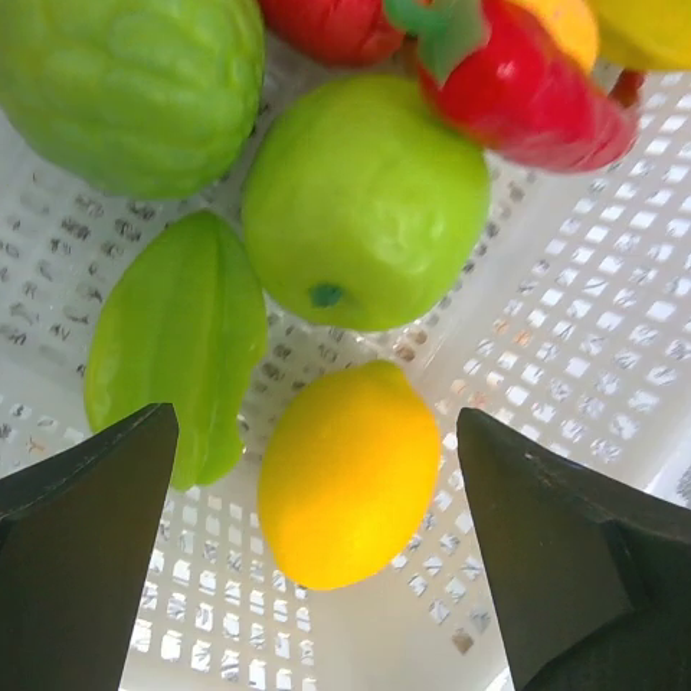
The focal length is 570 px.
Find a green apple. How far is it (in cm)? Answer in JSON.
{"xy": [364, 205], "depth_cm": 15.4}
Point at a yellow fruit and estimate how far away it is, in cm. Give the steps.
Pixel: (351, 459)
Edges: (272, 549), (421, 400)
Size in pixels = √((421 - 272)² + (549 - 400)²) = 211 px
True size ≈ 7.8 cm
Depth = focal length · true size / size in pixels = 570 · 7.8 / 211 = 21.1 cm
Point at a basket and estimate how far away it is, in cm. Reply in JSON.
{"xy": [613, 315], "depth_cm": 21.8}
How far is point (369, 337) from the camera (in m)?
0.252
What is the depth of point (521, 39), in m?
0.128
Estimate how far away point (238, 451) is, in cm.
20.4
